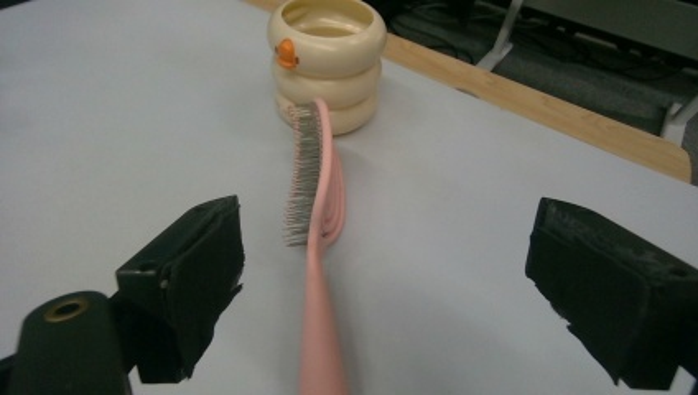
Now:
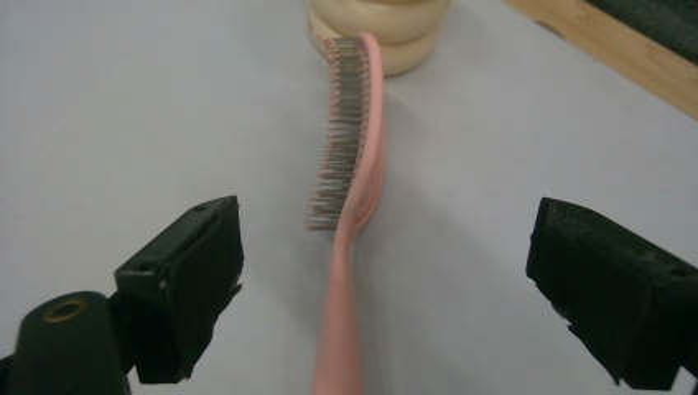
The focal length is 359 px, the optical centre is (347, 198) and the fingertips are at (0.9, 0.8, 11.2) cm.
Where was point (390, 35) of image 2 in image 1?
[338, 101]
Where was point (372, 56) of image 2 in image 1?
[322, 112]
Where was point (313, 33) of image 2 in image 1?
[280, 109]
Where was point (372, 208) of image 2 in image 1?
[339, 228]
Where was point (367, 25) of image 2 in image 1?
[319, 94]
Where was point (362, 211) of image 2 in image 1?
[330, 228]
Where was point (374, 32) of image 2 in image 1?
[324, 97]
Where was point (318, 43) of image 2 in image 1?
[284, 115]
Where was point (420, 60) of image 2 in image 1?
[365, 120]
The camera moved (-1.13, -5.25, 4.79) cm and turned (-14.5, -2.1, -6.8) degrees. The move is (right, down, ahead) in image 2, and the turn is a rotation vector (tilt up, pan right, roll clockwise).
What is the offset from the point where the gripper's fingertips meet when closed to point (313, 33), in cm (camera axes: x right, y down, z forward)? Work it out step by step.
Same point in image 1: (280, 109)
Lens distortion: small
With the camera's turn undone = (280, 109) rotated by (14.5, 2.1, 6.8) degrees = (305, -3)
Disparity in y = -3 - 33 = -36 px
Pixels from centre = -3 - 198 = -201 px
Depth = (focal length · move down - pixels from centre · move ahead) / disparity = (359 · (-5.25) - (-201) · 4.79) / (-36) = (-1884.75 - (-962.79)) / (-36) = -921.96 / (-36) = 25.6 cm
Right of the camera = (x - centre x) · depth / focal length = (313 - 347) · 25.6 / 359 = -2.4 cm
Down from the camera = (y - centre y) · depth / focal length = (33 - 198) · 25.6 / 359 = -11.8 cm
From the fingertips = (right, down, depth) - fingertips = (-2.4, -11.8, 25.6) - (0.9, 0.8, 11.2) = (-3.3, -12.6, 14.4) cm
Would closing now pinch that exact spot? no
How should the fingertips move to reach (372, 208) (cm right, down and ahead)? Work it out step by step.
Same point in image 1: (339, 228)
Lens distortion: small
With the camera's turn undone = (339, 228) rotated by (14.5, 2.1, 6.8) degrees = (354, 136)
Disparity in y = 136 - 208 = -72 px
Pixels from centre = 136 - 198 = -62 px
Depth = (focal length · move down - pixels from centre · move ahead) / disparity = (359 · (-5.25) - (-62) · 4.79) / (-72) = (-1884.75 - (-296.98)) / (-72) = -1587.77 / (-72) = 22.1 cm
Right of the camera = (x - centre x) · depth / focal length = (372 - 347) · 22.1 / 359 = 1.5 cm
Down from the camera = (y - centre y) · depth / focal length = (208 - 198) · 22.1 / 359 = 0.6 cm
From the fingertips = (right, down, depth) - fingertips = (1.5, 0.6, 22.1) - (0.9, 0.8, 11.2) = (0.6, -0.2, 10.9) cm
Would closing now pinch that exact spot? no
